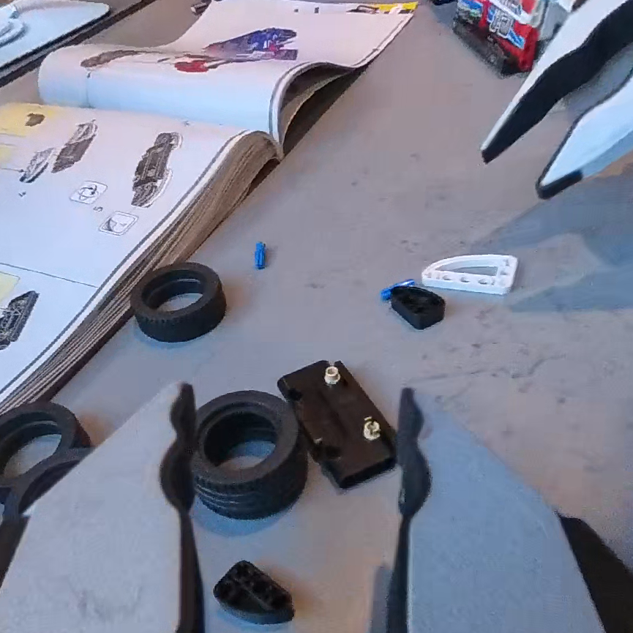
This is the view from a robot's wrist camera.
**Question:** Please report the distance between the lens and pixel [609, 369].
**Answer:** From where the picture was taken, pixel [609, 369] is about 9.1 inches away.

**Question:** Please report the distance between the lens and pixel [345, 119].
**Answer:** From where the picture was taken, pixel [345, 119] is about 16.6 inches away.

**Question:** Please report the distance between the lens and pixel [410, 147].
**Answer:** From where the picture was taken, pixel [410, 147] is about 15.1 inches away.

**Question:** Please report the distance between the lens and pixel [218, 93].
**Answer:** From where the picture was taken, pixel [218, 93] is about 15.5 inches away.

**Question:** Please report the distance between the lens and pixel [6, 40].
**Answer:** From where the picture was taken, pixel [6, 40] is about 24.8 inches away.

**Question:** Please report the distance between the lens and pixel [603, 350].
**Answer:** From where the picture was taken, pixel [603, 350] is about 9.4 inches away.

